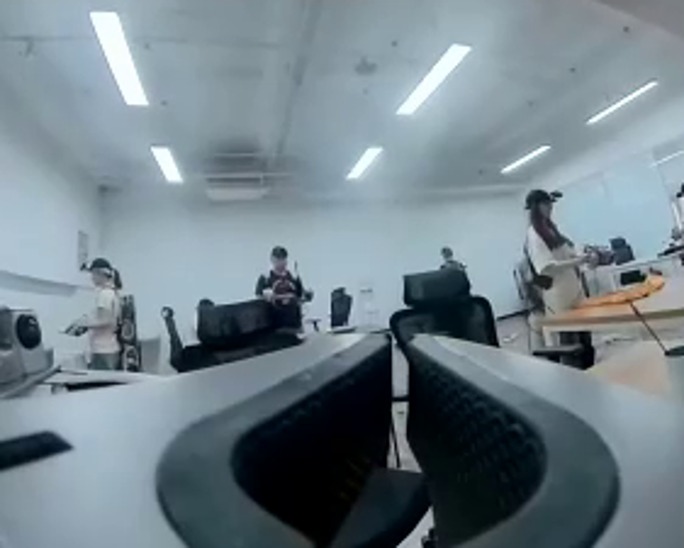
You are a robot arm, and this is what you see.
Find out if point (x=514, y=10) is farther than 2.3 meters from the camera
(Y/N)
Y
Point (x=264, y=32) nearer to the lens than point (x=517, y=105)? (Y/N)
Y
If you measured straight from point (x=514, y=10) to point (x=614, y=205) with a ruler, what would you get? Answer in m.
4.07 meters
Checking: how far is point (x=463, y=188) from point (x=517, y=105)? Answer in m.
2.11 meters
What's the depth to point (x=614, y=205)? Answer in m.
5.26 meters
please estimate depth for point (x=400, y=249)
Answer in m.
6.76 meters
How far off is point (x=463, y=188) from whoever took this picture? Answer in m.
7.01 meters
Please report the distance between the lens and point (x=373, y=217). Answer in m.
6.76 meters
